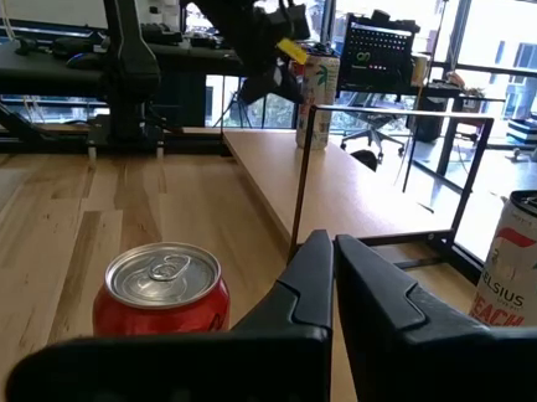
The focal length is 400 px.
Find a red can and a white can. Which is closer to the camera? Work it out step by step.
Red can: pixel (163, 295), depth ≈ 18.0 cm
White can: pixel (323, 66), depth ≈ 64.3 cm
Compare the depths: 18.0 < 64.3
Answer: red can
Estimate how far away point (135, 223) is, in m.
0.478
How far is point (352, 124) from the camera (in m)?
3.776
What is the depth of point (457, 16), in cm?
399.1
